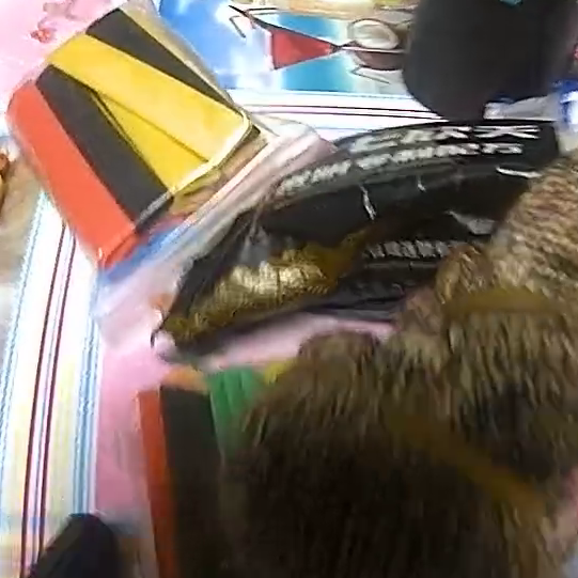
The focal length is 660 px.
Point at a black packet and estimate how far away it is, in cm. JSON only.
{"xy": [356, 231], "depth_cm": 13.0}
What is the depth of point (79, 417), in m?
0.134
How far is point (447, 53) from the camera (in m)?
0.206
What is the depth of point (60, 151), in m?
0.158
